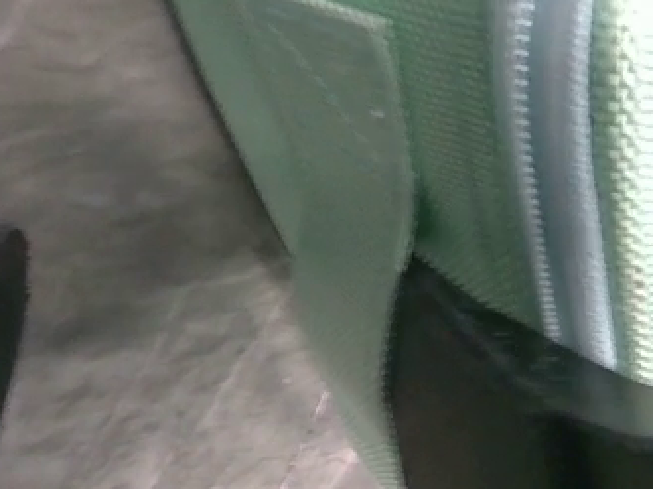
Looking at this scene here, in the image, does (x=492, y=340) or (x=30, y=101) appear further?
(x=30, y=101)

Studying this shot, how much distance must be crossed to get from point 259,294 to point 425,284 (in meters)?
0.084

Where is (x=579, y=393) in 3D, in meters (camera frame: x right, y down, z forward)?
(0.025, 0.015, 0.083)

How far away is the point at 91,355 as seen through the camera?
0.171m

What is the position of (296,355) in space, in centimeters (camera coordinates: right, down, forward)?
(-0.9, 3.0, 21.9)

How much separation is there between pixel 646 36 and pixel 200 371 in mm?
138

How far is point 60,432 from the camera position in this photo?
6.85 inches

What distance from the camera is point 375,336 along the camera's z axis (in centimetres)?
15.0

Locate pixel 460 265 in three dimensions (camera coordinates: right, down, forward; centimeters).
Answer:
(2.0, 0.3, 12.2)

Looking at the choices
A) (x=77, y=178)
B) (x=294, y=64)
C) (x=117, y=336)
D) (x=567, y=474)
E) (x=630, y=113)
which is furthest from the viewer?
(x=117, y=336)

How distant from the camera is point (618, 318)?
110 mm

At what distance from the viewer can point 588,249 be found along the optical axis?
0.341 feet

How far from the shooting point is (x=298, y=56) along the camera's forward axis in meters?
0.123

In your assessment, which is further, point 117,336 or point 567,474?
point 117,336

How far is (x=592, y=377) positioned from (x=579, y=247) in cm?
2.0

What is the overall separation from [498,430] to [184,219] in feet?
0.336

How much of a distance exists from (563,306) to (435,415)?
0.075 feet

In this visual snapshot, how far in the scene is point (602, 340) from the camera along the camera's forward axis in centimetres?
11.1

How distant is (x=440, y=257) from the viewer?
126mm

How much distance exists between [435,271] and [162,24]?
7.3cm

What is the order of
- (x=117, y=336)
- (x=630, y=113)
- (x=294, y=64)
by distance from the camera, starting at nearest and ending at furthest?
(x=630, y=113), (x=294, y=64), (x=117, y=336)

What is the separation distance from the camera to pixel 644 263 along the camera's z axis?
0.106 m

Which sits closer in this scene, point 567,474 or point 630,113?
point 567,474
